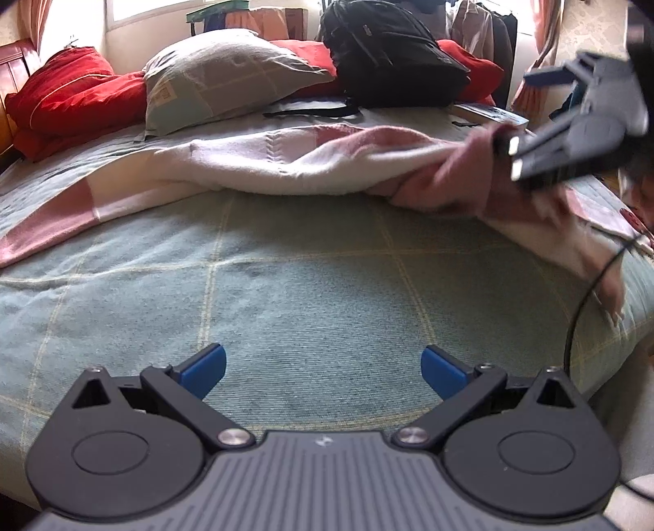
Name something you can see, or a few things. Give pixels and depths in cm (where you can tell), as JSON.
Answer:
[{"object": "book", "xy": [487, 112], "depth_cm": 71.7}, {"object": "black backpack", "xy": [388, 53], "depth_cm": 54.4}, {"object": "black cable", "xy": [589, 294]}, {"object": "grey pillow", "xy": [229, 90], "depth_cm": 56.6}, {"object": "green checked bed", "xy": [311, 286], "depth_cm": 23.6}]

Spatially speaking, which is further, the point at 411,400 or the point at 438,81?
the point at 438,81

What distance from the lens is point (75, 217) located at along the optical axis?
293mm

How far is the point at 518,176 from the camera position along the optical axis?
14.5 centimetres

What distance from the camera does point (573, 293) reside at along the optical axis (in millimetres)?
239

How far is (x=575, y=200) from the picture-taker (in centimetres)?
38.5

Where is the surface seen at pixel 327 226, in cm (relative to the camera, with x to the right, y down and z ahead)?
(0.3, -4.6, 29.0)

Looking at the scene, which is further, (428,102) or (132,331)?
(428,102)

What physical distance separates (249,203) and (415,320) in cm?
21.2

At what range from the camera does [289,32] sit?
141.1 cm

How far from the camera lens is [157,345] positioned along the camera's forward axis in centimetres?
18.9

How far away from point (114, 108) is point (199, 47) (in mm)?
283

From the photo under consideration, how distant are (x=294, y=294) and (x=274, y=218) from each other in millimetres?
104

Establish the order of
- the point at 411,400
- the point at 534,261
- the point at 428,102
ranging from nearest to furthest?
1. the point at 411,400
2. the point at 534,261
3. the point at 428,102

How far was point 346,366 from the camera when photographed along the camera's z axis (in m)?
0.188

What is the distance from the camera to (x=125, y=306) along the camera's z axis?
0.693 feet

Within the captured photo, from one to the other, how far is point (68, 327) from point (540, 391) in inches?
12.08

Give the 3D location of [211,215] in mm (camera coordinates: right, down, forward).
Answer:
(-118, -63, 303)
